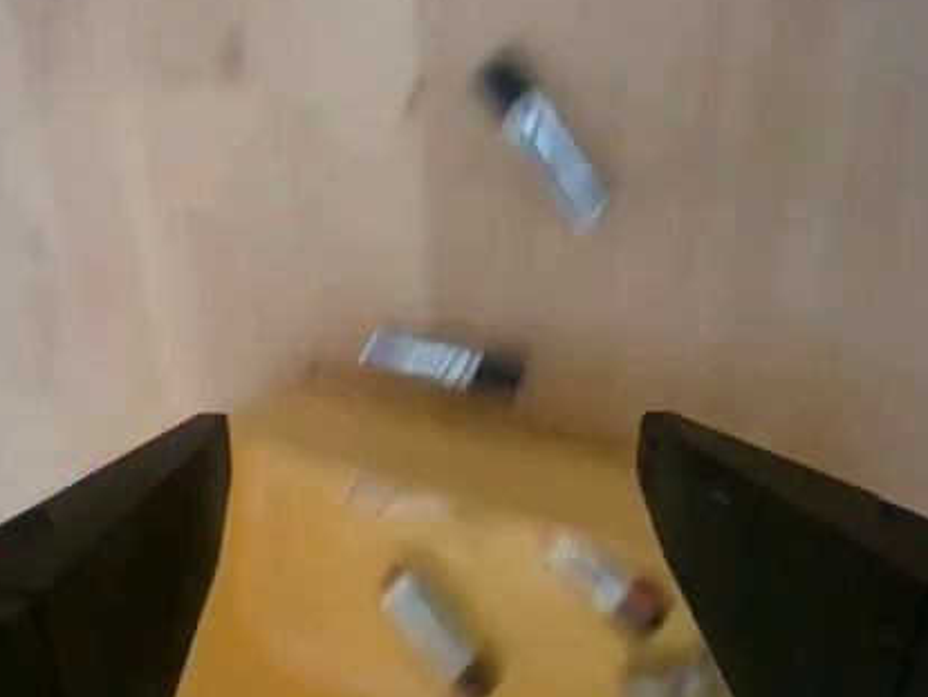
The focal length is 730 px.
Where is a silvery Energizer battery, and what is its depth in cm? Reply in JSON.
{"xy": [534, 126], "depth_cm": 17.2}
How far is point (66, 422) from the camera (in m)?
0.265
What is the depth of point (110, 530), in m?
0.070
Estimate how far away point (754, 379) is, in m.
0.177
